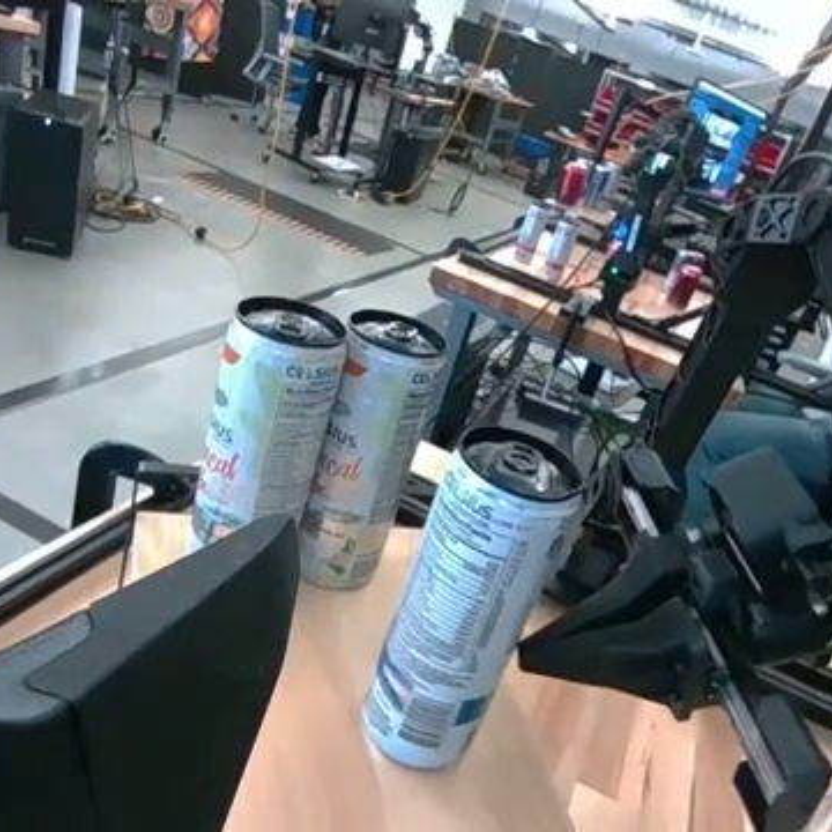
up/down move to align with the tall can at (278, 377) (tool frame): down: 43 mm
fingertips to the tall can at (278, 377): 262 mm
